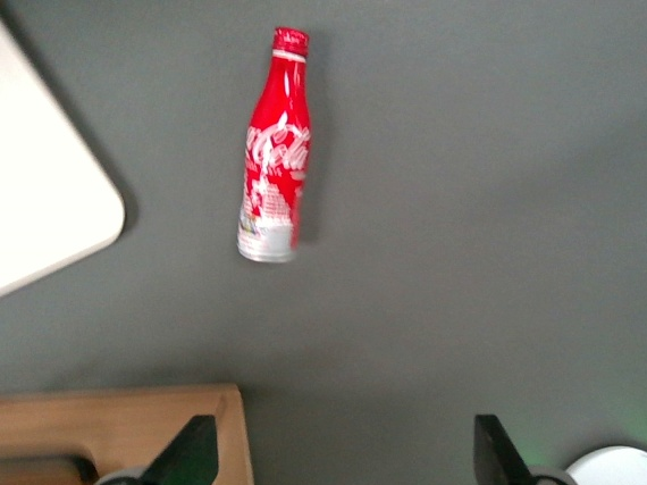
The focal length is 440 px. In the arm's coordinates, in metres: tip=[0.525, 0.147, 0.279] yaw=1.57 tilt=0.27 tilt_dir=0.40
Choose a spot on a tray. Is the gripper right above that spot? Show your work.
Tray: pixel (51, 203)
Where the gripper would land: (326, 221)
Error right in the image ≈ -0.241 m
Error up in the image ≈ 0.031 m
Image right, in the arm's axes = (cos(yaw), sin(yaw)) = (cos(1.57), sin(1.57)) = (0.001, 1.000)
Image up, in the arm's axes = (-sin(yaw), cos(yaw)) = (-1.000, 0.001)
Move = error right × image right + error up × image up = -0.241 × (0.001, 1.000) + 0.031 × (-1.000, 0.001) = (-0.031, -0.241) m
Target = tip + move = (0.525, 0.147) + (-0.031, -0.241) = (0.494, -0.094) m
Length of the move = √((-0.031)² + (-0.241)²) = 0.243 m
Lined up (within 0.02 m)? 0.243 ≥ 0.02, so no
